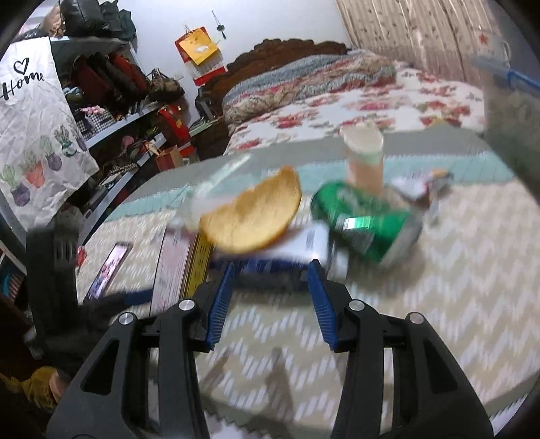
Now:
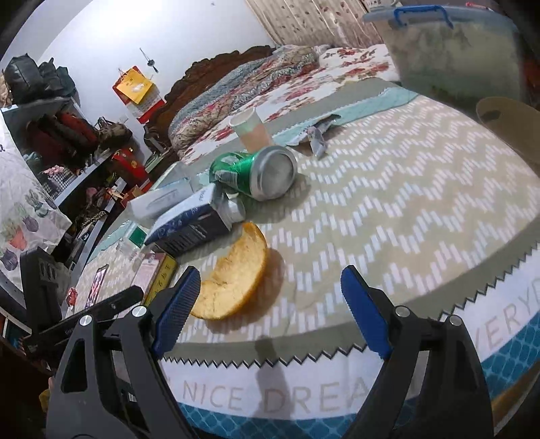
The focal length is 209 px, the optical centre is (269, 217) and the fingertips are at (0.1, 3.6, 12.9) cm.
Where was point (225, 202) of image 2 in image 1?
[334, 257]
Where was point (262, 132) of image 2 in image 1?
[380, 168]
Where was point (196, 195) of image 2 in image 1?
[301, 238]
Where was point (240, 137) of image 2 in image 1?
[354, 163]
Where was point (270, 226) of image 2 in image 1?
[376, 301]
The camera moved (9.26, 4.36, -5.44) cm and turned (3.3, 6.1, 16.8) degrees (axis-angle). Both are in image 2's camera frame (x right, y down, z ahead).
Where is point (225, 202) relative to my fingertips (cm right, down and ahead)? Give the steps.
Match in image 1: (334, 257)
Lens distortion: small
Without the rotation = (334, 257) rotated by (-3.3, -6.1, -16.8) degrees = (321, 251)
Shift in x = 321 - 225 = 96 px
Pixels from centre = 321 - 269 = 52 px
Depth = (focal length * move right - pixels from centre * move ahead) / shift = (209 * 9.26 - 52 * (-5.44)) / 96 = (1935.34 - (-282.88)) / 96 = 2218.22 / 96 = 23.1 cm
Right of the camera = (x - centre x) * depth / focal length = (225 - 269) * 23.1 / 209 = -4.9 cm
Down from the camera = (y - centre y) * depth / focal length = (202 - 217) * 23.1 / 209 = -1.7 cm
From the fingertips = (right, down, depth) - fingertips = (-4.9, -1.7, 23.1) - (0.1, 3.6, 12.9) = (-5.0, -5.3, 10.2) cm
Between the fingers? no
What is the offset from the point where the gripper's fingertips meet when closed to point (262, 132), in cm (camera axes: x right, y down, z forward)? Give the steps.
Match in image 1: (380, 168)
Lens distortion: too large to triangulate
Depth: about 27.2 cm
Right of the camera: about -1.0 cm
Down from the camera: about -11.8 cm
From the fingertips = (right, down, depth) - fingertips = (-1.0, -11.8, 27.2) - (0.1, 3.6, 12.9) = (-1.1, -15.4, 14.3) cm
Between the fingers? no
